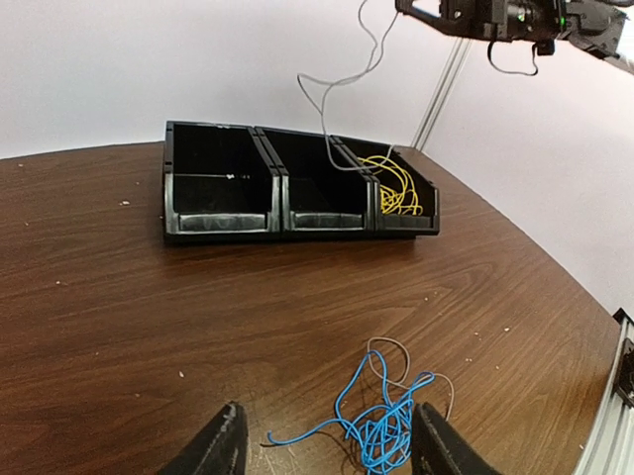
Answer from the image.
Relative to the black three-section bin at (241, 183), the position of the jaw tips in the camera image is lower.
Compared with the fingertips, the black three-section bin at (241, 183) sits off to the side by 12 centimeters to the left.
